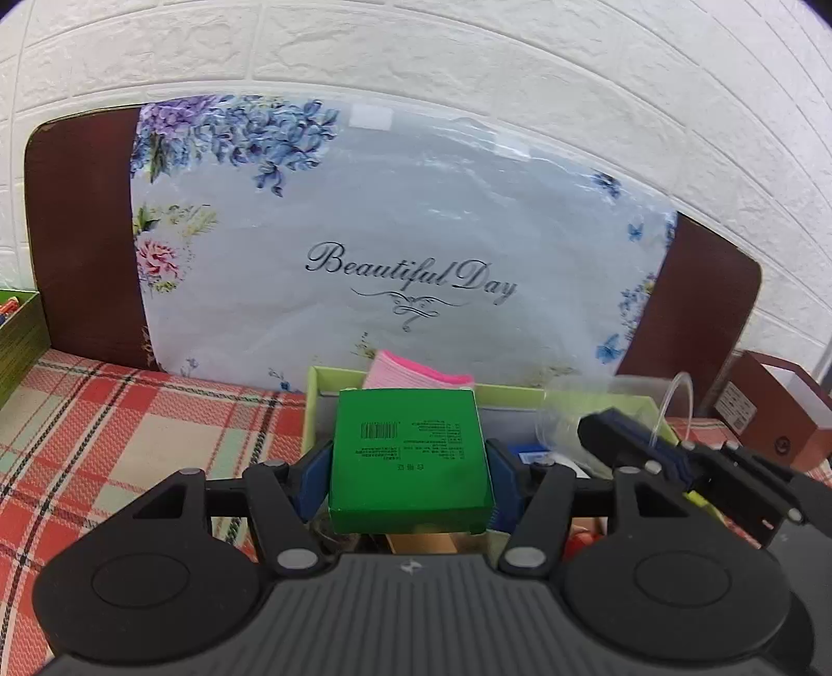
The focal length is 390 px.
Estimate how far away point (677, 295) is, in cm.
34.6
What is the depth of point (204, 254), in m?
0.28
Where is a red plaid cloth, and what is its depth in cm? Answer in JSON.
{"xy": [130, 432], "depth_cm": 26.2}
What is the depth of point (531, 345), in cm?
35.9
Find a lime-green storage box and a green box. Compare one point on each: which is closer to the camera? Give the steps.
Lime-green storage box: pixel (313, 411), depth ~ 21.8 cm
Green box: pixel (408, 458), depth ~ 13.3 cm
Depths: 13.3 < 21.8
Closer to the camera: green box
